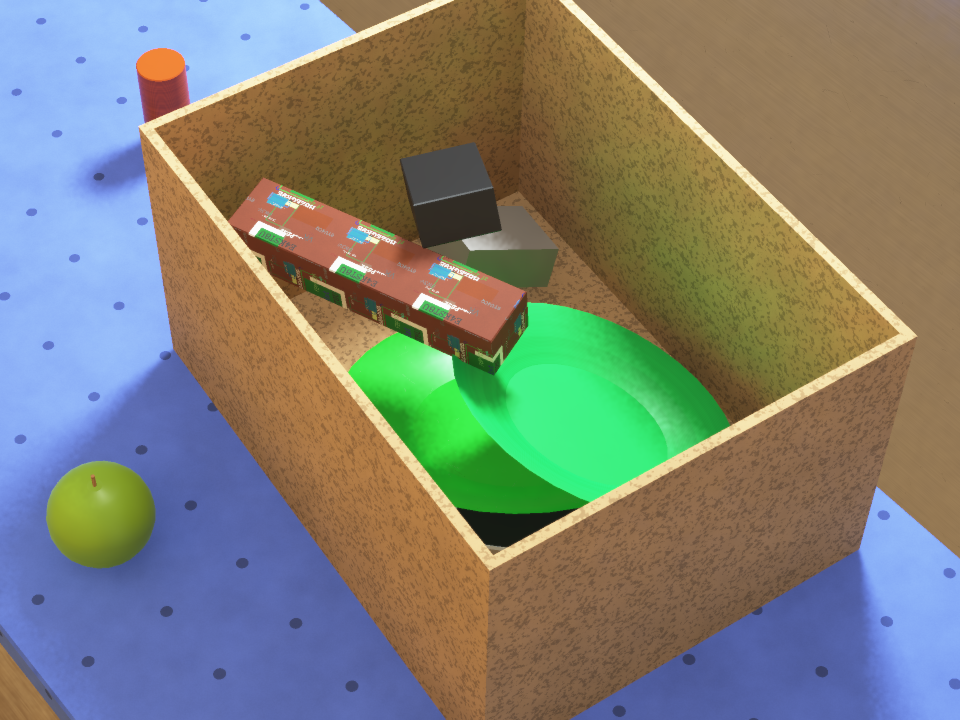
### For this image, determine the depth of the box seen at (382, 276). I need it in feet. No need to be exact. Number only.
4

### Find the distance between the point at (339, 597) and the camera. I need it in feet. No need to be exact. Number only.
4

### Which is the closer of the two, the plate seen at (588, 402) or the point at (499, 183)?
plate seen at (588, 402)

